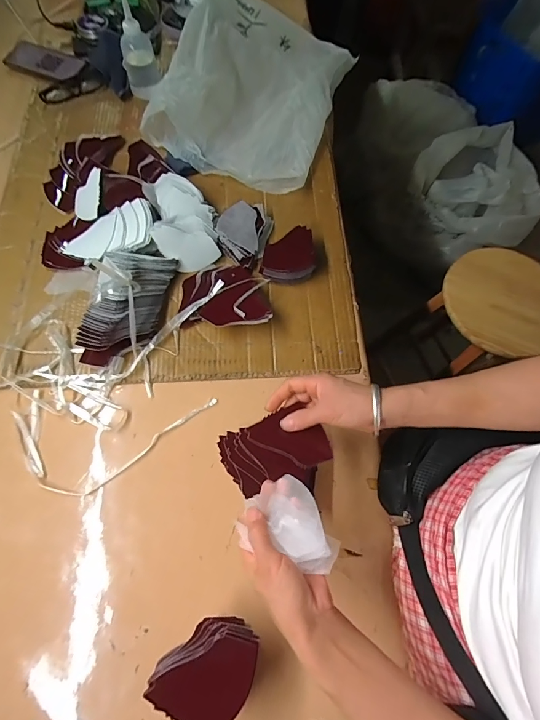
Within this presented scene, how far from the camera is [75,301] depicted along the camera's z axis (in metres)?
0.574

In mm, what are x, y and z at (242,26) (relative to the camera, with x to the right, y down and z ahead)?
(-60, -710, 768)

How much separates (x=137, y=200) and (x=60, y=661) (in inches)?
24.85

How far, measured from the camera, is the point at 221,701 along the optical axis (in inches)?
13.48

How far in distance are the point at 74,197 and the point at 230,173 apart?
0.284 metres

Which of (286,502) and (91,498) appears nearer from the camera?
(286,502)

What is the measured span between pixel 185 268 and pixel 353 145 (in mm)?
1171

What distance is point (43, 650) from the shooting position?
1.365ft

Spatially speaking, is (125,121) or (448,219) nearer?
(125,121)

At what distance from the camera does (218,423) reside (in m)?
0.517

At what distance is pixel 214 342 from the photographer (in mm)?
561

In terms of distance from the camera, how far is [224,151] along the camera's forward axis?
681 millimetres

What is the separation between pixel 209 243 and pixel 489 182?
4.128 feet

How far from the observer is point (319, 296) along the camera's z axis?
587mm

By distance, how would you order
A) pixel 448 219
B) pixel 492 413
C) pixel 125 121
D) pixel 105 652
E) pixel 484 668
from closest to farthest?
pixel 484 668 < pixel 492 413 < pixel 105 652 < pixel 125 121 < pixel 448 219

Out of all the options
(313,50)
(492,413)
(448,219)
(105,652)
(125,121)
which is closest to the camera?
(492,413)

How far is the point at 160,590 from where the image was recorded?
44.4 centimetres

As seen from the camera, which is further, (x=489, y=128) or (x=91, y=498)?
(x=489, y=128)

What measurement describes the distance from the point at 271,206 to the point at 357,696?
68.2 cm

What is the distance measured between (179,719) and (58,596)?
0.203 metres

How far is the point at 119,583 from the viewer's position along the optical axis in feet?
1.454

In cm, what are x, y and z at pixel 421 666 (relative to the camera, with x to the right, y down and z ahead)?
(15.1, 30.6, 36.0)

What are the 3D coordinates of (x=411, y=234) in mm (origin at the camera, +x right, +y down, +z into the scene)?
(595, -528, 1512)
